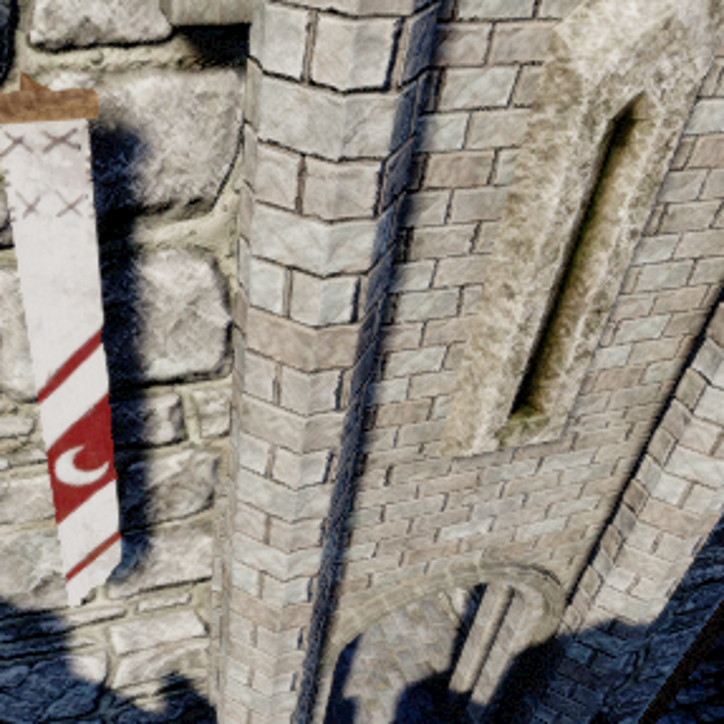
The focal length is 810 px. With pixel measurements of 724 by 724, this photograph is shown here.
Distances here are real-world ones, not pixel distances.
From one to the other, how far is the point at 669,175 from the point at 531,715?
5.24m

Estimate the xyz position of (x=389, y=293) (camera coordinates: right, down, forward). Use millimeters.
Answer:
(116, -337, 4153)

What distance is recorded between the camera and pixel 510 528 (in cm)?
596

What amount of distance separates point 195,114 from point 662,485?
4033 millimetres

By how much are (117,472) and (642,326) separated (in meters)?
3.20

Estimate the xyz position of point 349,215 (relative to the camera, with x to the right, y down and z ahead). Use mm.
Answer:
(-66, -552, 3114)

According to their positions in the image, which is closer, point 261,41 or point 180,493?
point 261,41

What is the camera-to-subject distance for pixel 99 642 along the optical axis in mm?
5074

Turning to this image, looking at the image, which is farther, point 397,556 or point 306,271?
point 397,556

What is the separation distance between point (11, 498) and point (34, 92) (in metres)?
2.26

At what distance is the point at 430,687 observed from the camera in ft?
29.1

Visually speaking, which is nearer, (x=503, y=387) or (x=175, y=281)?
(x=175, y=281)

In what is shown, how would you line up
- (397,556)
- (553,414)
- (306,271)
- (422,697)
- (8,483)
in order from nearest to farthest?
(306,271), (8,483), (553,414), (397,556), (422,697)

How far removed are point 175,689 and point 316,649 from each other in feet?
4.19

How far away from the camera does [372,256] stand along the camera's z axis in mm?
3272

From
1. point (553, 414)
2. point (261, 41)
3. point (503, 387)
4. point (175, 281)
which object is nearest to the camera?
point (261, 41)

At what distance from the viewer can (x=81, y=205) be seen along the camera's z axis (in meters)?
2.99

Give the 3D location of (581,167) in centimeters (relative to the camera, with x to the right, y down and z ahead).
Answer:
(99, -90, 395)

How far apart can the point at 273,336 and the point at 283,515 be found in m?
1.08

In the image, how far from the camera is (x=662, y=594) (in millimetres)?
6265

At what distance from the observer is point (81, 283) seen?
125 inches

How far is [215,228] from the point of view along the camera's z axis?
3584mm

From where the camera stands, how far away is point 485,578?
605 cm
